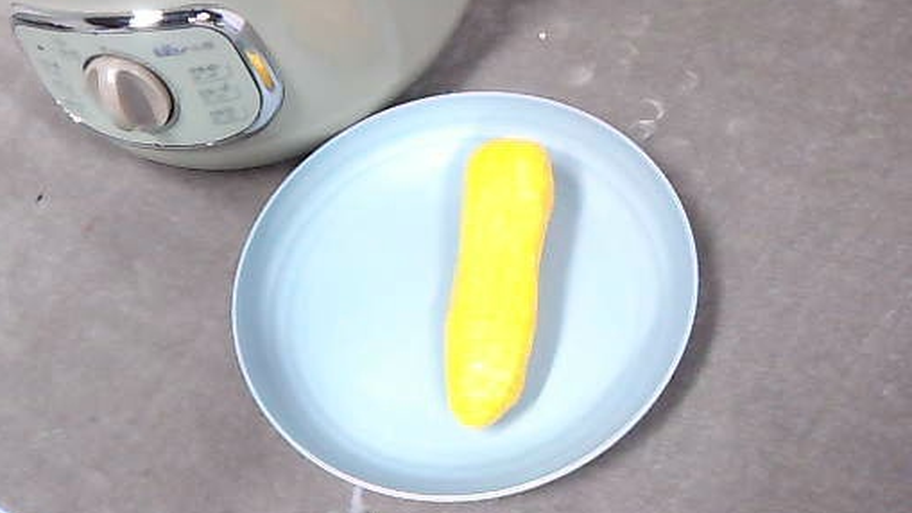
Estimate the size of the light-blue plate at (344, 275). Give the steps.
Actual size ≈ 20.0 cm
Edges: (233, 296), (696, 296)
Apparent size = 696 - 233 = 463 px
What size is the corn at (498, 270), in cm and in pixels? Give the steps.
Actual size ≈ 12.5 cm
Edges: (478, 425), (515, 140)
Apparent size = sqrt((515 - 478)^2 + (425 - 140)^2) = 287 px
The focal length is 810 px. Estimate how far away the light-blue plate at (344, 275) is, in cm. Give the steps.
Depth = focal length * actual size / apparent size = 810 * 20.0 / 463 = 35.0 cm
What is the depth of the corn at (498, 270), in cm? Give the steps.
Depth = focal length * actual size / apparent size = 810 * 12.5 / 287 = 35.3 cm
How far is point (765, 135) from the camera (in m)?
0.370
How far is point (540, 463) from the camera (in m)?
0.320
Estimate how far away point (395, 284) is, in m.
0.379
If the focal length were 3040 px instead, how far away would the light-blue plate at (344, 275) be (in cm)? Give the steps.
Depth = focal length * actual size / apparent size = 3040 * 20.0 / 463 = 131.3 cm
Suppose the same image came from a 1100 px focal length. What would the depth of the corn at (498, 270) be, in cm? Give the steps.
Depth = focal length * actual size / apparent size = 1100 * 12.5 / 287 = 47.9 cm
